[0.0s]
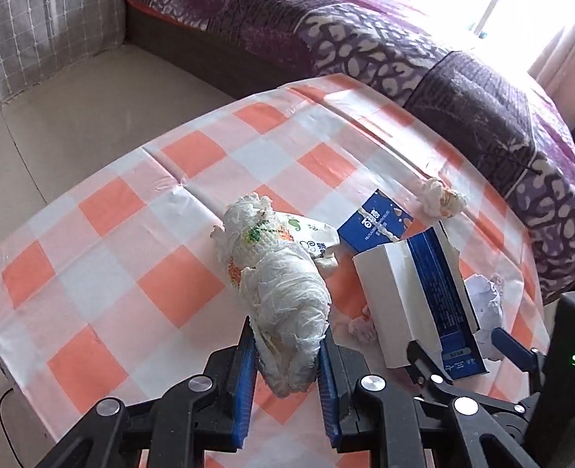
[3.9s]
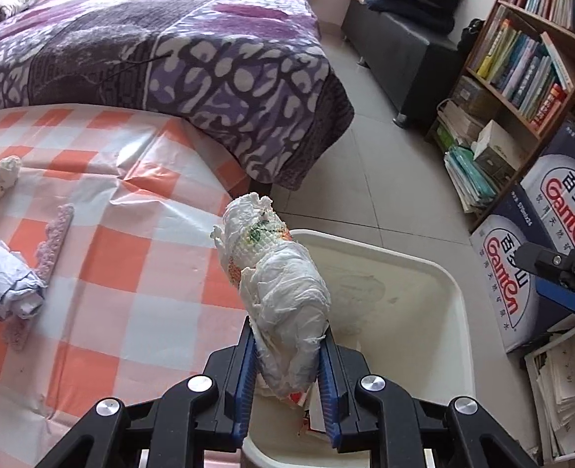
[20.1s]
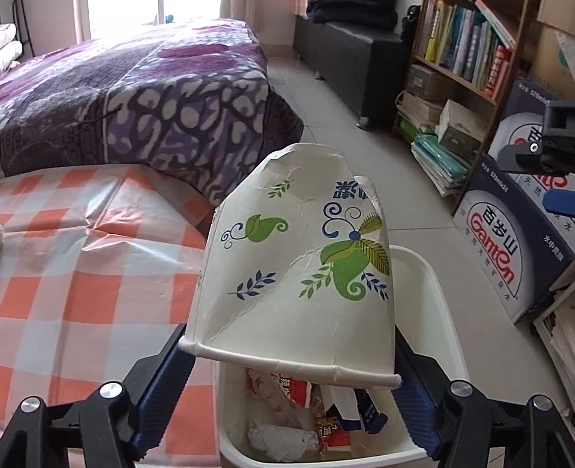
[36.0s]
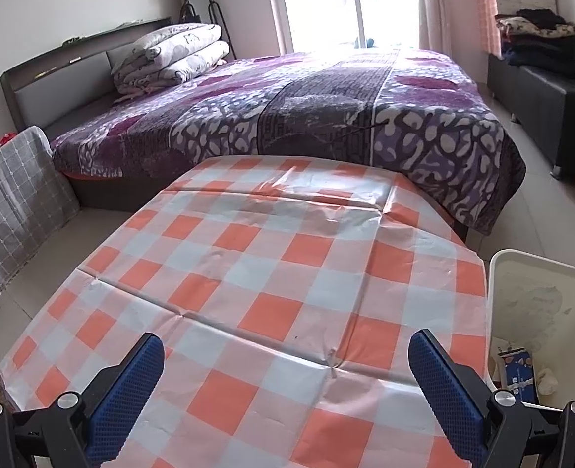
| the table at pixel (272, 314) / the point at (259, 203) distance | 9 inches |
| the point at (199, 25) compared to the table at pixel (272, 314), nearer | the table at pixel (272, 314) |
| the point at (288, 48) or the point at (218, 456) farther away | the point at (288, 48) |
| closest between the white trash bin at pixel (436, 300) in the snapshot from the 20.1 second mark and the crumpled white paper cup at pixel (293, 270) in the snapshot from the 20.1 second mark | the crumpled white paper cup |
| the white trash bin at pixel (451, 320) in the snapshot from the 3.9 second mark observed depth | 12 inches |
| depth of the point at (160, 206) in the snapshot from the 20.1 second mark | 15 inches |
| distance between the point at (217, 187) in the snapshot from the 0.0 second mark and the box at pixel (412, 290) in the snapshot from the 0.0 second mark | 8 inches |
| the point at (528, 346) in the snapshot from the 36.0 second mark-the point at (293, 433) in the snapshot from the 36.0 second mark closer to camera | the point at (293, 433) in the snapshot from the 36.0 second mark |
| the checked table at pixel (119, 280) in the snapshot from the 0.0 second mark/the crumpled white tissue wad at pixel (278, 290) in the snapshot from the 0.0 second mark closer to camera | the crumpled white tissue wad |
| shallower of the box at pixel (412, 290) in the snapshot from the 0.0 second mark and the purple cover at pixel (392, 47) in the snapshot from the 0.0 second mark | the box |
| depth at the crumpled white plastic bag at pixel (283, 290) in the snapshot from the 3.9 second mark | 4 inches |
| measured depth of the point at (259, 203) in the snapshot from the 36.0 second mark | 20 inches |
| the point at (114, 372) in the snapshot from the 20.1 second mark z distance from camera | 8 inches |
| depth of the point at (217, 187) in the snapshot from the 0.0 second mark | 12 inches |
